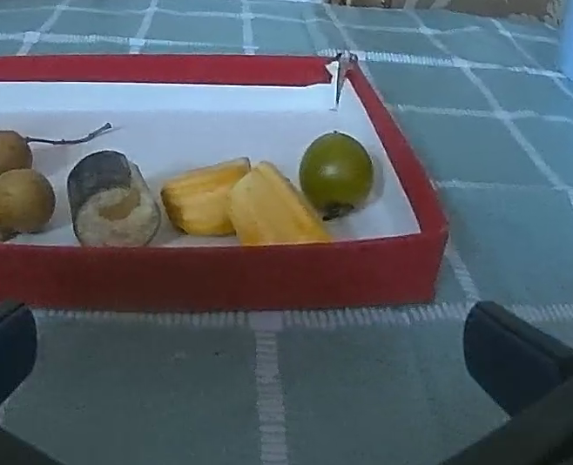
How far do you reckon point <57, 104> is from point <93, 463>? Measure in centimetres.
Approx. 25.3 centimetres
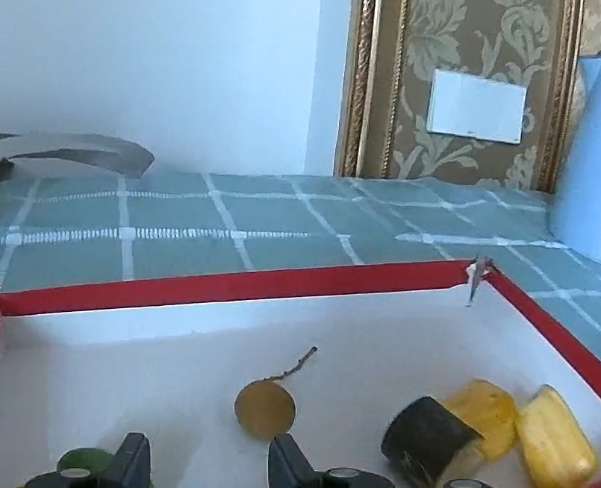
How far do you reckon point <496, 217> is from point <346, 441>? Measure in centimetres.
Approx. 43.2 centimetres
